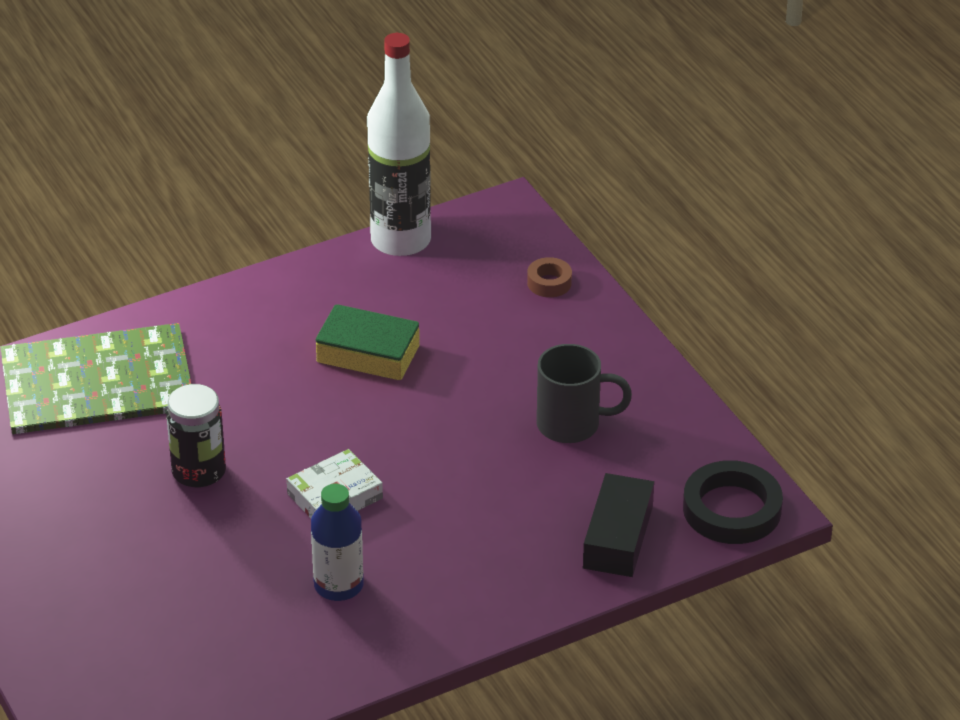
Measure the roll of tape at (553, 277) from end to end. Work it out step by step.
Actual span ≈ 5.4 cm
Opposite edges: (527, 277), (571, 277)
Span in pixels = 571 - 527 = 44 px
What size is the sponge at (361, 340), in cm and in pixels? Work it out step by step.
Actual span ≈ 11.6 cm
Opposite edges: (320, 331), (415, 352)
Span in pixels = sqrt((415 - 320)^2 + (352 - 331)^2) = 97 px
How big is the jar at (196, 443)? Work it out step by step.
Actual span ≈ 11.9 cm
Opposite edges: (191, 384), (200, 486)
Span in pixels = sqrt((200 - 191)^2 + (486 - 384)^2) = 102 px
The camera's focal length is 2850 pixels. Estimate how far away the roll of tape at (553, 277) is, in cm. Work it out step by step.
Depth = focal length * actual span / span in pixels = 2850 * 5.4 / 44 = 349.8 cm
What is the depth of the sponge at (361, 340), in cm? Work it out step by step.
Depth = focal length * actual span / span in pixels = 2850 * 11.6 / 97 = 340.8 cm
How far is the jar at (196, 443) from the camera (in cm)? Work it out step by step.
Depth = focal length * actual span / span in pixels = 2850 * 11.9 / 102 = 332.5 cm
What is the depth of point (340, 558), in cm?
307.9
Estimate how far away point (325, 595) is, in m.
3.122
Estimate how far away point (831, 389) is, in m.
4.422
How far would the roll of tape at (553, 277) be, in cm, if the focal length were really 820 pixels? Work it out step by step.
Depth = focal length * actual span / span in pixels = 820 * 5.4 / 44 = 100.6 cm
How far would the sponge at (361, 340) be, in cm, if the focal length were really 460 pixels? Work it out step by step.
Depth = focal length * actual span / span in pixels = 460 * 11.6 / 97 = 55.0 cm
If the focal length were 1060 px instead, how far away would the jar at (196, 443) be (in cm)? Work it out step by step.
Depth = focal length * actual span / span in pixels = 1060 * 11.9 / 102 = 123.7 cm
